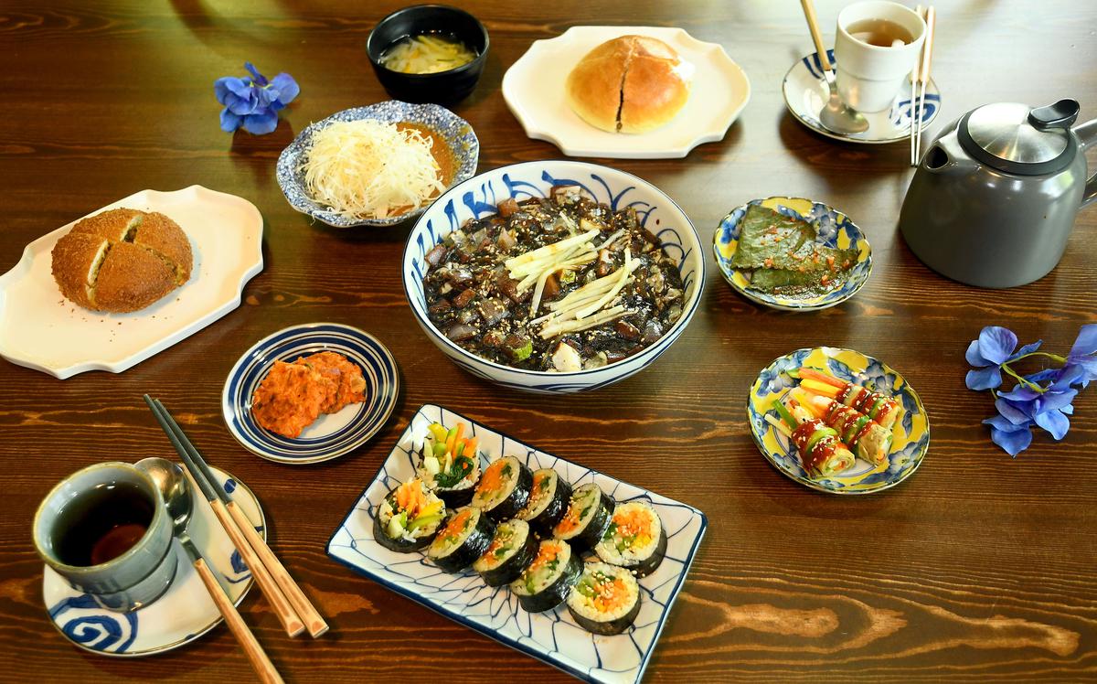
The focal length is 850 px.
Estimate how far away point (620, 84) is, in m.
0.814
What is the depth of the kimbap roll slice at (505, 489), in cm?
56.0
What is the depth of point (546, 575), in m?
0.521
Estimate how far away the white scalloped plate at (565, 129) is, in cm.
85.9
